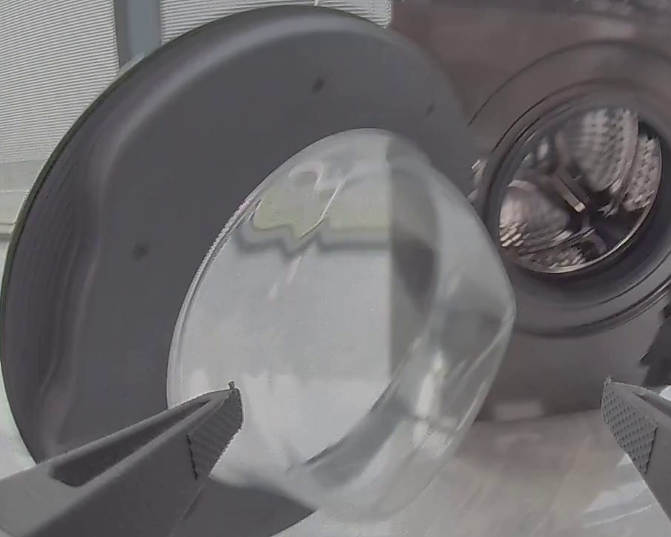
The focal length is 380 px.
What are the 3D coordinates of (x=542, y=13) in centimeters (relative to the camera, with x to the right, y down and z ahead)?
(22.2, -28.0, 32.2)

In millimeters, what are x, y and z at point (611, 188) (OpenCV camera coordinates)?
(616, -164, 705)

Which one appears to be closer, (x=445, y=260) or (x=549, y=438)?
(x=445, y=260)

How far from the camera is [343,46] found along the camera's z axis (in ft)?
0.664

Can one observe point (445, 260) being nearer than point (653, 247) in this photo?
Yes

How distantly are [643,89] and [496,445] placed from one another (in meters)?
0.666

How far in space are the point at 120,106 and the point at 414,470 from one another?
336 mm

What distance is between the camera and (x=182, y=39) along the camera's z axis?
0.519 feet

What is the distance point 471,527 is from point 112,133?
0.711m

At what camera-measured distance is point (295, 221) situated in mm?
224

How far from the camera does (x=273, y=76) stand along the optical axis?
0.180 m

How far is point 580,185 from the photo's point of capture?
2.342 ft

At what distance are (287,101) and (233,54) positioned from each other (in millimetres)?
40

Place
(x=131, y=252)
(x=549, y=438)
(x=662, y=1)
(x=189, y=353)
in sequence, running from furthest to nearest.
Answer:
(x=549, y=438) → (x=662, y=1) → (x=189, y=353) → (x=131, y=252)

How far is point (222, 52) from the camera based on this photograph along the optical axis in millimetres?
159

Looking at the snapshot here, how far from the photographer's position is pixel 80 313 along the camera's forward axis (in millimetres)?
153

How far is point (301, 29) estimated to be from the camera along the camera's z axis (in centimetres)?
18.0

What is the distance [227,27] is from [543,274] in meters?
0.584

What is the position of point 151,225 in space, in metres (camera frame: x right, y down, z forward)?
(-0.082, -0.017, 0.166)

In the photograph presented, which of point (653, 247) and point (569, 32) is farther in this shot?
point (653, 247)

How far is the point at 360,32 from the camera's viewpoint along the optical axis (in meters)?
0.207

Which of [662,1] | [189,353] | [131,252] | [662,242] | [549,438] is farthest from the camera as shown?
[549,438]

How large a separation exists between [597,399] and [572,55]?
2.178 feet
